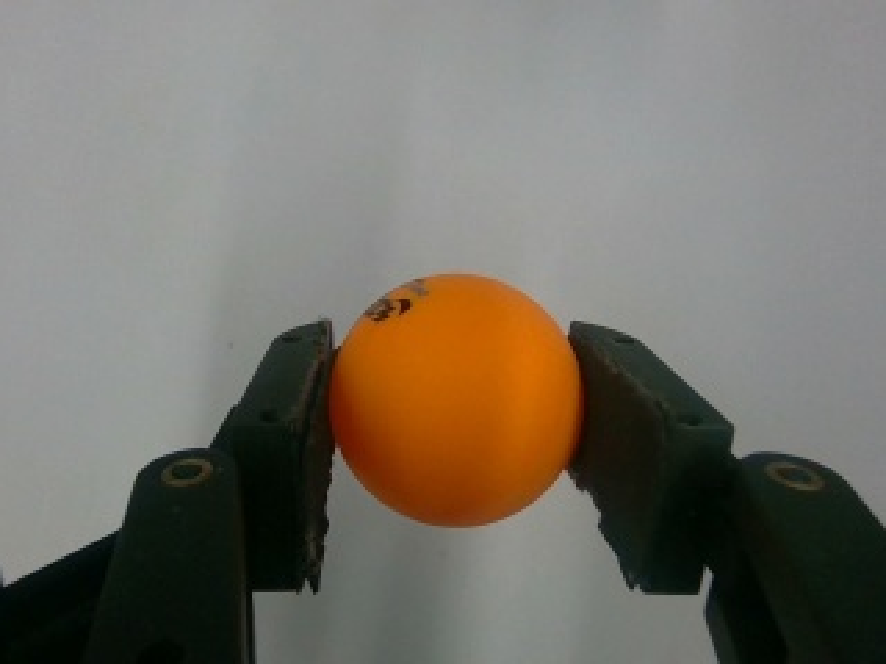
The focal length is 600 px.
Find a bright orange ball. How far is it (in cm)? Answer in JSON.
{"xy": [452, 383], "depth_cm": 7.4}
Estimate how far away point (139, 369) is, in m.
0.23
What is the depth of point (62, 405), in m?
0.23
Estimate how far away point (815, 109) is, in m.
0.20
